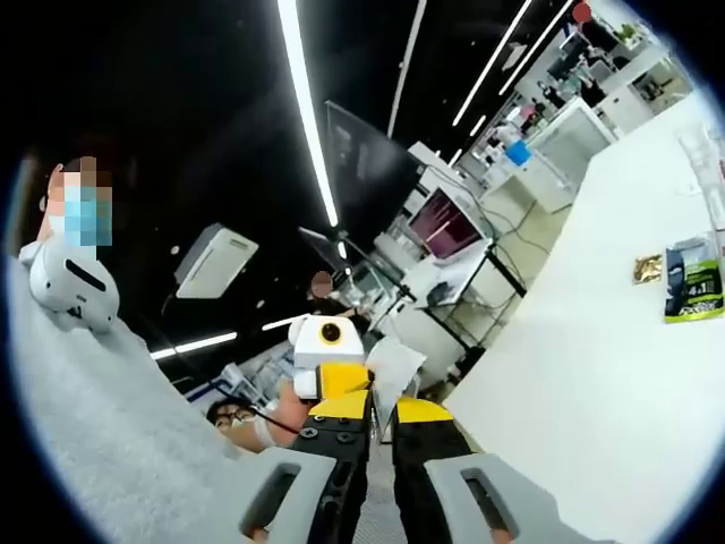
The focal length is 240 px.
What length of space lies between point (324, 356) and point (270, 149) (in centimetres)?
253.7

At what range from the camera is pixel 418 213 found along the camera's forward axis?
883 mm

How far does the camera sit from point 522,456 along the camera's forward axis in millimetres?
219

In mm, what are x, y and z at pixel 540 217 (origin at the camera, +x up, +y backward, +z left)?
(916, -2642, -2235)

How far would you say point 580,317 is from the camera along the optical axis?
12.17 inches

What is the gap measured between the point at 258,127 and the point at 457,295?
7.364 ft

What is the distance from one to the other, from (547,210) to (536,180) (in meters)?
0.437

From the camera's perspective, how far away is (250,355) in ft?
15.438

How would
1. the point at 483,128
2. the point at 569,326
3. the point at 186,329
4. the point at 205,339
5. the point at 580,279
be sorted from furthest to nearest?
the point at 483,128
the point at 205,339
the point at 186,329
the point at 580,279
the point at 569,326

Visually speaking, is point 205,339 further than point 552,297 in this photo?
Yes

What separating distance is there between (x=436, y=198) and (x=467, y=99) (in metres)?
5.288

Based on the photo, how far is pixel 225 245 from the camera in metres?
2.107

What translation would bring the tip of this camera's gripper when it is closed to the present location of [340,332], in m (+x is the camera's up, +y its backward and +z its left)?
(0.001, -0.133, 0.052)

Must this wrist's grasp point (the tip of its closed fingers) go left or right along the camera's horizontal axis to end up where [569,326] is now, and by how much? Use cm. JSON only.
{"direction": "right", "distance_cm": 33.3}

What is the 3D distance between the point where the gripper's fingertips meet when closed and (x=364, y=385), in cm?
2.0

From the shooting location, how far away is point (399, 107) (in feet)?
9.908

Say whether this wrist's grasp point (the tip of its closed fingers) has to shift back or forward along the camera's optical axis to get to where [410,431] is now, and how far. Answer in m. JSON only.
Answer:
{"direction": "back", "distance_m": 0.054}

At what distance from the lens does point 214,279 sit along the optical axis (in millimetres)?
2291

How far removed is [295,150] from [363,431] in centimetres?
289.2

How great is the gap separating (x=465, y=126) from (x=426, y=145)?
1125 millimetres

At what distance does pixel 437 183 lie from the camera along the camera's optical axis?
2.239 ft

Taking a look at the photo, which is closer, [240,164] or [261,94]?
[261,94]

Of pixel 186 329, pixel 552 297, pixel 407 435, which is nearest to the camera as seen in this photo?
pixel 407 435

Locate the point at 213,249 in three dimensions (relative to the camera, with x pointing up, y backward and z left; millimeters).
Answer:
(341, -1977, 1641)

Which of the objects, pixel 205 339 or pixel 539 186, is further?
pixel 205 339

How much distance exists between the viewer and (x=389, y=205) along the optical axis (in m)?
0.866

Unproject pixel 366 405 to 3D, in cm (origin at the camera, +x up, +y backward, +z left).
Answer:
(-5.3, -9.6, 0.5)
